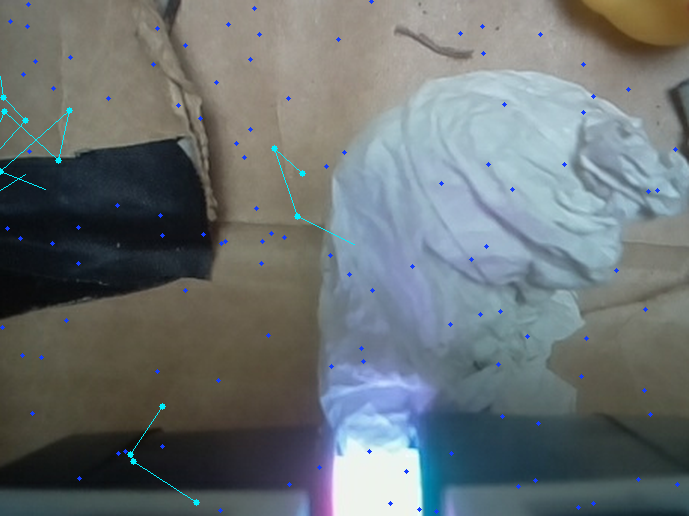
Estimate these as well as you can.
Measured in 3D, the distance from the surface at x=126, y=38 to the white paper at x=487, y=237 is 71 mm.
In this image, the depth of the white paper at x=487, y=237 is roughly 74 mm.
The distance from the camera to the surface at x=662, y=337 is 90 mm.
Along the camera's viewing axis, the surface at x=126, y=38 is 88 mm out.
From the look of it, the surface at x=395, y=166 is 76 mm from the camera.
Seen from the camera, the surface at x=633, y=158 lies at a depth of 73 mm.
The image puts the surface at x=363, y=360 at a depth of 77 mm.
